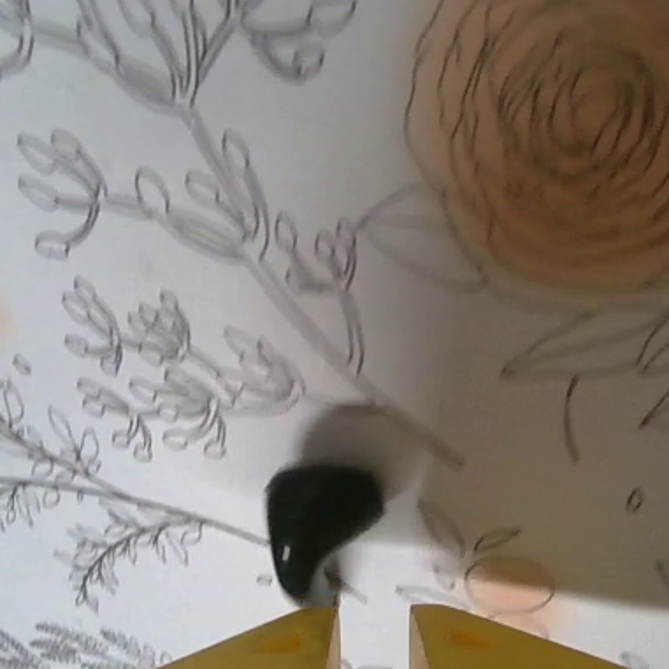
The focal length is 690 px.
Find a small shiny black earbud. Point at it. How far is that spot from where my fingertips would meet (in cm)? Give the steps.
Where the fingertips would meet: at (375, 636), depth ≈ 9.3 cm
Small shiny black earbud: at (320, 503), depth ≈ 9.5 cm
Ahead = object depth − fingertip depth = 9.5 − 9.3 = 0.2 cm
Right of the fingertips ≈ -0.8 cm
Down from the fingertips ≈ -1.8 cm
Straight-line distance = √(ahead² + right² + down²) = √(0.2² + (-0.8)² + (-1.8)²) = 2.0 cm
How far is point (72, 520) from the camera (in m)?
0.12
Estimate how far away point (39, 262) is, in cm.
9.9
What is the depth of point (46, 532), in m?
0.13
